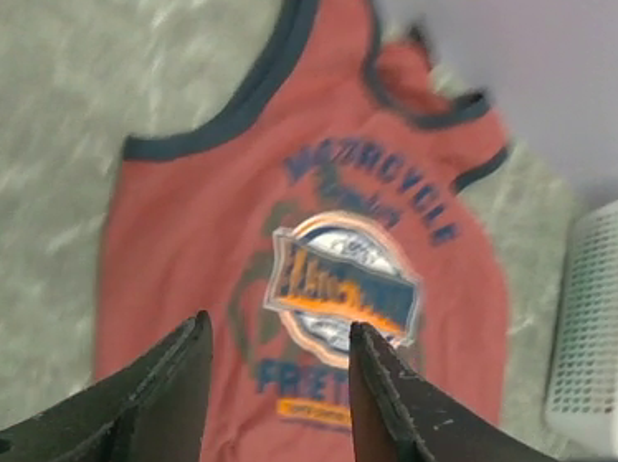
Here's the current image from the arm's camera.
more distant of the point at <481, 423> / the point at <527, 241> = the point at <527, 241>
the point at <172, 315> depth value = 0.441 m
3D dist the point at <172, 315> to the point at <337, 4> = 0.308 m
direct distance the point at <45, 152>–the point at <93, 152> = 0.031 m
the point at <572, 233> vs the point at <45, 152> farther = the point at <572, 233>
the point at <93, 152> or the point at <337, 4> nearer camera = the point at <93, 152>
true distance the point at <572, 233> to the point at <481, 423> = 0.812 m
